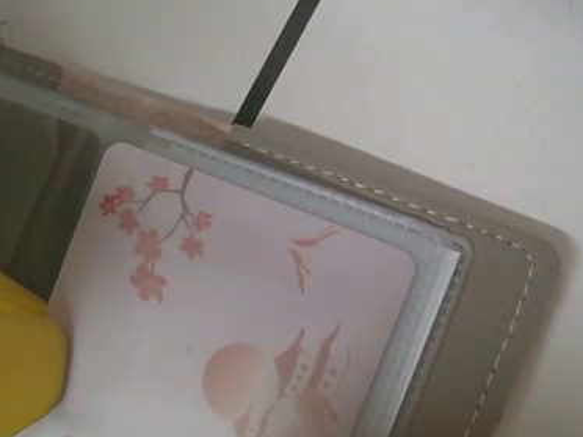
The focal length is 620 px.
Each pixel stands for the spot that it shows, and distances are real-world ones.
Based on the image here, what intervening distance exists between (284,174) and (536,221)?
4.1cm

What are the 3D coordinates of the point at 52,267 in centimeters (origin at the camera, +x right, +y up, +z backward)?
(-4.3, -0.9, -11.3)

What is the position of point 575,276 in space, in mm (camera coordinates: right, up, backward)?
(43, -9, -91)

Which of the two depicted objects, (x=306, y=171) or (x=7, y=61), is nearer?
(x=306, y=171)

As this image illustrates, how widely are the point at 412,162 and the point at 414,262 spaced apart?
0.061ft

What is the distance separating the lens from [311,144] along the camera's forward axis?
11.0cm

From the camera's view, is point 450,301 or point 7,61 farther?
point 7,61

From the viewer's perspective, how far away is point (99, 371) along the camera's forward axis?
0.102 m

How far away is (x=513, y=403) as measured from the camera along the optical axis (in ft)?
0.297

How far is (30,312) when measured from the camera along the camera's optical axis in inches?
3.98

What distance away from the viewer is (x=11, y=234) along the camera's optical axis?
0.118 meters

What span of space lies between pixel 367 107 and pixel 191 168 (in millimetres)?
32

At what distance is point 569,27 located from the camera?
0.099 metres

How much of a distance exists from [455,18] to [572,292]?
0.163ft

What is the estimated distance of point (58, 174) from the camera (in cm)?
11.6

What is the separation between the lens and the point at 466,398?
0.092 m

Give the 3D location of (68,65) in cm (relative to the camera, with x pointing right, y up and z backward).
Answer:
(-4.5, 3.1, -13.1)

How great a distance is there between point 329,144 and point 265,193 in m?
0.016

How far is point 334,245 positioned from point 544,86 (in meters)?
0.042

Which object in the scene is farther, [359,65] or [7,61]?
[7,61]

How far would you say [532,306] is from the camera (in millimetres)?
92
